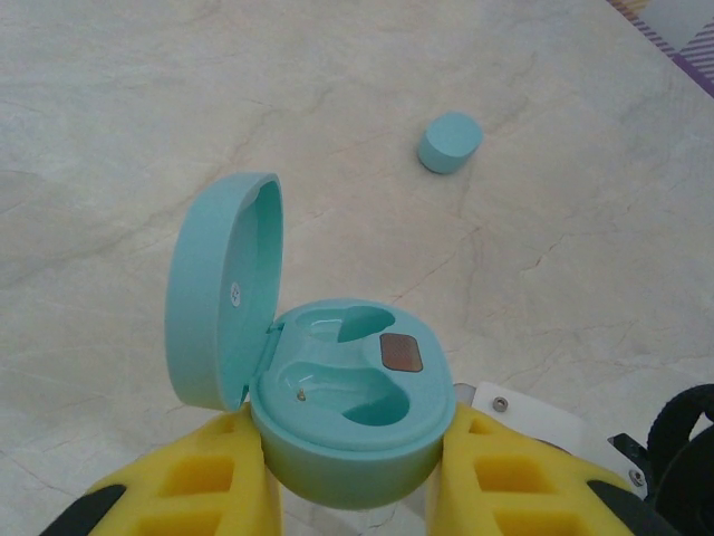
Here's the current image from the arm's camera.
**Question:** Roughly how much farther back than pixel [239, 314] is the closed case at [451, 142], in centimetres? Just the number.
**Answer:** 24.6

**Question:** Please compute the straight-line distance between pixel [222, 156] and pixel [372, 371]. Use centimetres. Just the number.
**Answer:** 26.5

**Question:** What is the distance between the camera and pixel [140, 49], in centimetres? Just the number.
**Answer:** 34.4

